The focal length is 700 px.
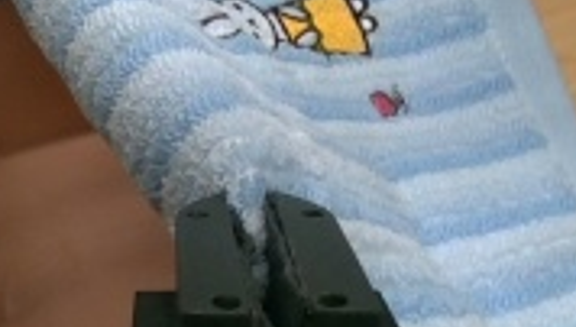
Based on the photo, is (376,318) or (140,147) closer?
(376,318)

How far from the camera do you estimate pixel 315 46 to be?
18.9 centimetres

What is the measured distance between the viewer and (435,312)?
5.72 inches

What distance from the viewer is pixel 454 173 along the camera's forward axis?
0.181 metres

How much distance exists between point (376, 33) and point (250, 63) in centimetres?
3.8

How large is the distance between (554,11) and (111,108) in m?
0.400

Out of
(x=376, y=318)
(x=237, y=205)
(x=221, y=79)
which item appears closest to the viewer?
(x=376, y=318)

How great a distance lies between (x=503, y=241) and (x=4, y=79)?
0.698ft

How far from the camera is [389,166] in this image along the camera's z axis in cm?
17.7

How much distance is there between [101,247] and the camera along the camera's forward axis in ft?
0.930

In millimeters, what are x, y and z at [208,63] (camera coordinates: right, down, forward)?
(-16, -20, 142)

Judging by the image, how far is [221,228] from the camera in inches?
3.91

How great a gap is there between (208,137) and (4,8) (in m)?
0.187

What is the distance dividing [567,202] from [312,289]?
12.0 centimetres

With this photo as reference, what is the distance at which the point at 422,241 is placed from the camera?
169 mm

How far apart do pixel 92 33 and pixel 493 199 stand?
0.339ft

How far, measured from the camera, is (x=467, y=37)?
0.649 feet

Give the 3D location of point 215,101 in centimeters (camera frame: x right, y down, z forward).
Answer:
(-1.4, -1.1, 13.2)

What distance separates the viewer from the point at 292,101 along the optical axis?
175mm

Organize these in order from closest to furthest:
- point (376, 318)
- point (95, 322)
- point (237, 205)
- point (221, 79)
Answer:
point (376, 318) → point (237, 205) → point (221, 79) → point (95, 322)

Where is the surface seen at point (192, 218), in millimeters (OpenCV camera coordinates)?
(-15, 8, 104)

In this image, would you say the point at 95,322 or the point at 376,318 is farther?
the point at 95,322

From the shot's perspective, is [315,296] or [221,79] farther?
[221,79]
